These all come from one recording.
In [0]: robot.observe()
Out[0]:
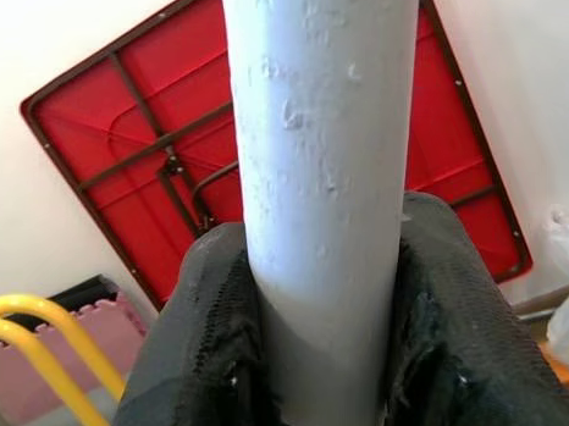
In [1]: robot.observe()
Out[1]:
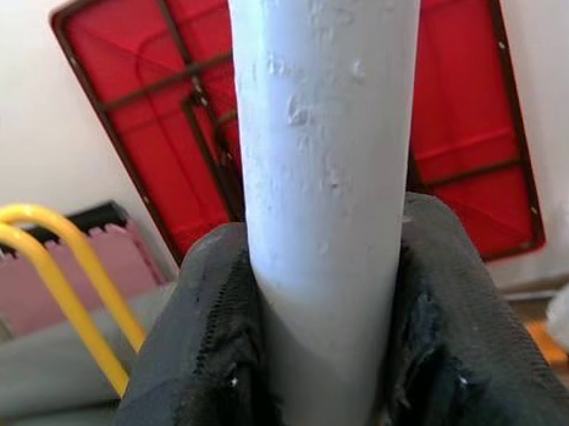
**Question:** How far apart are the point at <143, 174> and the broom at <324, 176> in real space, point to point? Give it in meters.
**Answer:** 1.109 m

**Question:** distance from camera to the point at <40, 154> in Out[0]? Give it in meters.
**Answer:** 1.088 m

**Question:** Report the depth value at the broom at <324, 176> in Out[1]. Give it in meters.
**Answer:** 0.061 m

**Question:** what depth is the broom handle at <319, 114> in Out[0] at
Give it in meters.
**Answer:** 0.059 m

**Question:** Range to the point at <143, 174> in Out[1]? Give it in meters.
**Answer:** 1.116 m

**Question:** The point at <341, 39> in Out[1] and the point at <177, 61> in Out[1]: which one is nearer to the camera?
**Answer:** the point at <341, 39> in Out[1]

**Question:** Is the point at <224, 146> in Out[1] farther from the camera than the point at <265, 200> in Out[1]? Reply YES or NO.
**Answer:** YES

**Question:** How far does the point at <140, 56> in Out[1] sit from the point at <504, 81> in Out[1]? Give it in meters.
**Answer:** 0.707 m

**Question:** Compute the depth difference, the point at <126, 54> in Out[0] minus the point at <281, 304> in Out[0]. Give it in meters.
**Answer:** 0.872 m

